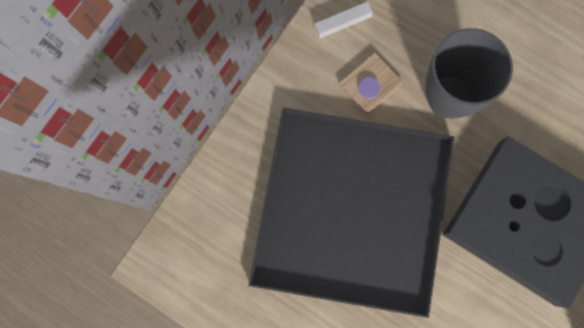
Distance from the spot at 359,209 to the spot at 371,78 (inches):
6 inches
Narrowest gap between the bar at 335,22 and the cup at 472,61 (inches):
4 inches
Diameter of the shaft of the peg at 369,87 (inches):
1 inch
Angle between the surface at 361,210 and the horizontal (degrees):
0°
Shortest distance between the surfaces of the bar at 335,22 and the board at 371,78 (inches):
2 inches
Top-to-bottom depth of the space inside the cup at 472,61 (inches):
4 inches
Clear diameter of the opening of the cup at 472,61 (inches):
3 inches
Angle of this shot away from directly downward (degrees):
11°
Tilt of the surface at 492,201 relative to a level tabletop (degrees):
0°
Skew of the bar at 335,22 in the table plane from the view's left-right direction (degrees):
23°
